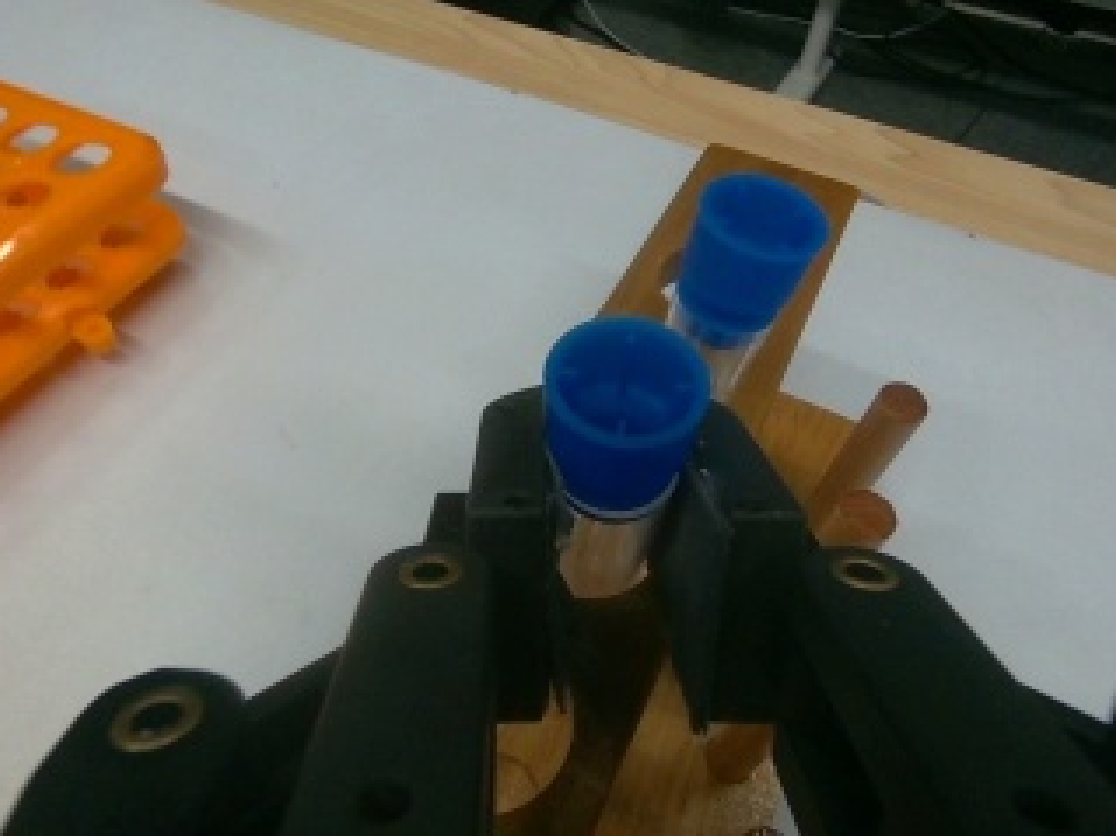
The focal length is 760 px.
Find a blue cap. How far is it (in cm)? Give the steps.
Pixel: (624, 372)
Opposite edges: (547, 418), (701, 418)
Span in pixels = 701 - 547 = 154 px
True span ≈ 1.3 cm
Distance = focal length * true span / span in pixels = 760 * 1.3 / 154 = 6.4 cm
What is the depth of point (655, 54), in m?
1.63
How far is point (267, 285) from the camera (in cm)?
26.5
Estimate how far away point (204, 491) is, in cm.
21.4
